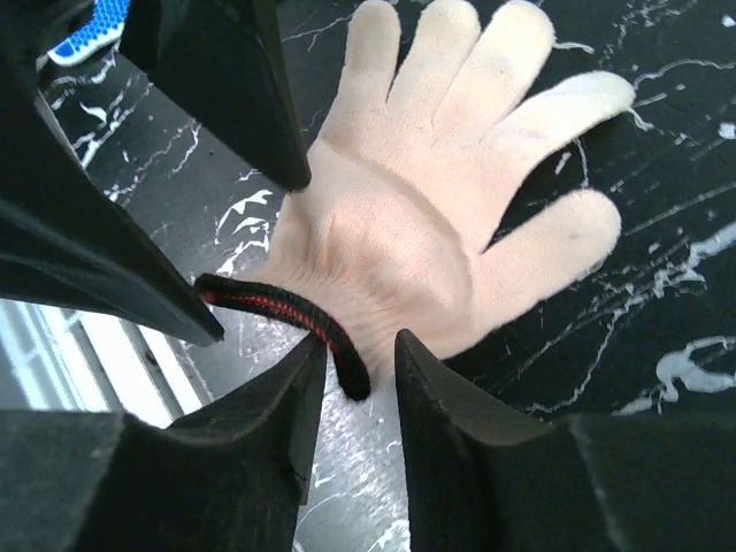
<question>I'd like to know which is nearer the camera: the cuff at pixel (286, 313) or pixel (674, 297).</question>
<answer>I'd say the cuff at pixel (286, 313).</answer>
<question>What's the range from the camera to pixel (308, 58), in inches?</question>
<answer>Maybe 9.3 in.</answer>
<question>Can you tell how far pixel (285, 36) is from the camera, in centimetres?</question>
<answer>Roughly 24.2 cm from the viewpoint.</answer>
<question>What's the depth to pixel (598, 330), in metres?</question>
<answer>It's roughly 0.186 m from the lens.</answer>
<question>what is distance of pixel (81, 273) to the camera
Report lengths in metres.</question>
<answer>Around 0.108 m.</answer>
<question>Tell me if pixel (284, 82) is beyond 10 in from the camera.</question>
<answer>no</answer>
